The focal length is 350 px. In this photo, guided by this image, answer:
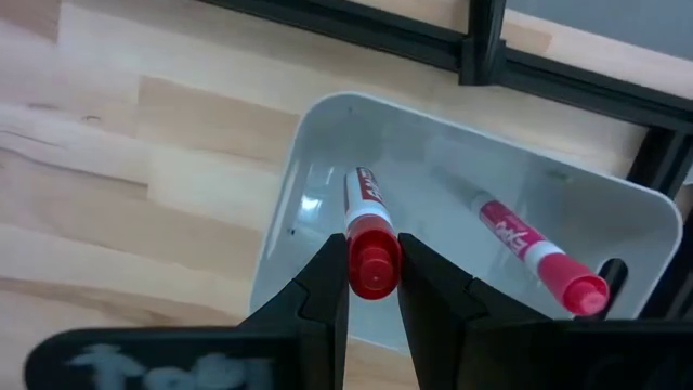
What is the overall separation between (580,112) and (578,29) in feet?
0.17

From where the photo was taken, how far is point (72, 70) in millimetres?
233

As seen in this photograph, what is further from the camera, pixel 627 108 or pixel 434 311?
pixel 627 108

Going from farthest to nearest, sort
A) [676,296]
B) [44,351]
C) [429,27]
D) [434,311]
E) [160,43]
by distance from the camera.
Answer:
1. [676,296]
2. [160,43]
3. [429,27]
4. [434,311]
5. [44,351]

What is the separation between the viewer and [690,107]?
215 millimetres

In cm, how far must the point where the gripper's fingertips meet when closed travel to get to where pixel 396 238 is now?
1.1

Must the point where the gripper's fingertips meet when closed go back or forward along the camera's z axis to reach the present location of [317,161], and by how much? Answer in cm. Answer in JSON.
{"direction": "forward", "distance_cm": 13.5}

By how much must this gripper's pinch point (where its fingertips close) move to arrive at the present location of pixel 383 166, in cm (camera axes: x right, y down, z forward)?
(1.7, -3.6, 13.5)

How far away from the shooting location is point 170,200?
0.832ft

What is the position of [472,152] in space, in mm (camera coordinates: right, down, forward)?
(88, -27, 241)

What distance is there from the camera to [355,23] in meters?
0.21

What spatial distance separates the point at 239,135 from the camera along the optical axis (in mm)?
242

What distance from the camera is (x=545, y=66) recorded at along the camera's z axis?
209 mm

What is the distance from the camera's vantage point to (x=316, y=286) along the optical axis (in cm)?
7.1

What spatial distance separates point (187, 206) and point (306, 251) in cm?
9.2

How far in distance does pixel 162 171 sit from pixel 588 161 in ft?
0.99

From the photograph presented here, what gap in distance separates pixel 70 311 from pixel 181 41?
226mm

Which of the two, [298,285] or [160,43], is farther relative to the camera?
[160,43]

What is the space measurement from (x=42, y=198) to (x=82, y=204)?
1.14 inches

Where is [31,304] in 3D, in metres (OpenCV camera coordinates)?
(-0.246, 0.089, 0.274)

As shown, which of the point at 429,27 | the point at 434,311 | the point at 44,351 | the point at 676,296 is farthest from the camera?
the point at 676,296

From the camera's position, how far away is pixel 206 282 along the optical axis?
0.27m

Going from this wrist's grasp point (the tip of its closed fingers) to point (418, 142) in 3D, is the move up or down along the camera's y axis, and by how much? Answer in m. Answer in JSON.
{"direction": "up", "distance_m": 0.052}

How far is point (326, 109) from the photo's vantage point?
0.17 meters

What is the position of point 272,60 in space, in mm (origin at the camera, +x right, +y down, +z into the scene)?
(-47, -86, 231)

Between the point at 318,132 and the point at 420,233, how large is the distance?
103mm
